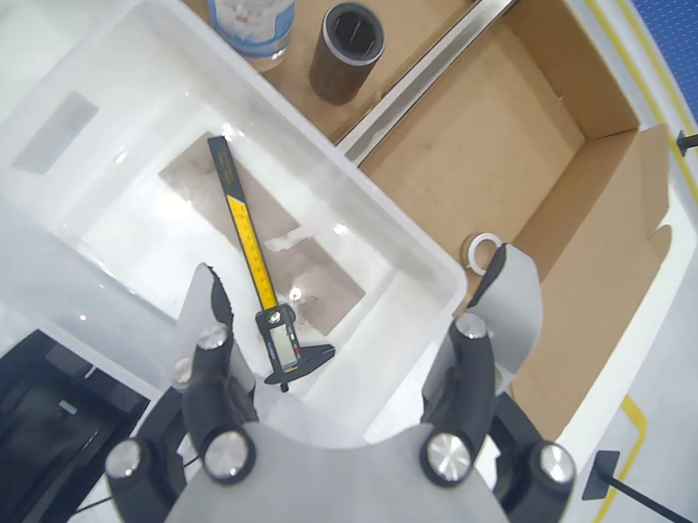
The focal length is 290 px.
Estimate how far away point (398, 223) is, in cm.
20.9
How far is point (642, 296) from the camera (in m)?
0.431
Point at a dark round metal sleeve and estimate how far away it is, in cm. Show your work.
Location: (351, 42)
Opposite edges: (317, 46), (376, 61)
Span in the image = √((376 - 317)² + (61 - 46)²) = 61 px
Real span ≈ 4.7 cm
Distance from the camera = focal length × real span / span in the image = 290 × 4.7 / 61 = 22.3 cm
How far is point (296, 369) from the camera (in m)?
0.277
